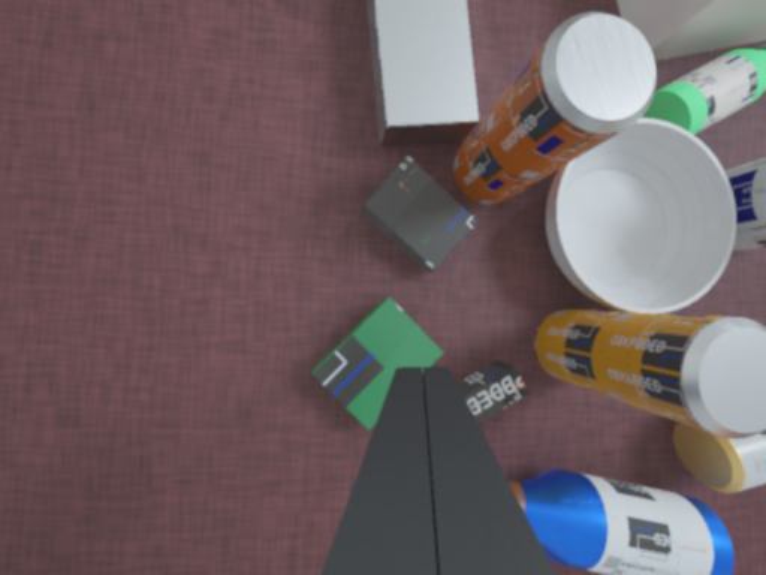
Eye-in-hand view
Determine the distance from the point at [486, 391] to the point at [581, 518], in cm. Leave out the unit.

9.2

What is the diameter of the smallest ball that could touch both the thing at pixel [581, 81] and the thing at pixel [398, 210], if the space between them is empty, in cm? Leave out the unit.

1.5

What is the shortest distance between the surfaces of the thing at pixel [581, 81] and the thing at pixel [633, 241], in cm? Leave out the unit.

1.3

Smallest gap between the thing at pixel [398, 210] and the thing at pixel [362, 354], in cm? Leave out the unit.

3.4

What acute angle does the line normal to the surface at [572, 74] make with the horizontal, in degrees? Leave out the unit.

90

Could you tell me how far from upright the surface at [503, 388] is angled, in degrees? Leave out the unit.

90

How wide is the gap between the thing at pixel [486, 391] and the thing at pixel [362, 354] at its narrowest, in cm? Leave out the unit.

2.5

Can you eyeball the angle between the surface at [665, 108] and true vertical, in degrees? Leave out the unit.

0

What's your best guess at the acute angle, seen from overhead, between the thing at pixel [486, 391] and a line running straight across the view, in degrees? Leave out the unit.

29

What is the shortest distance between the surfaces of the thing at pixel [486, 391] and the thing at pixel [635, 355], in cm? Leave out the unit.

2.6

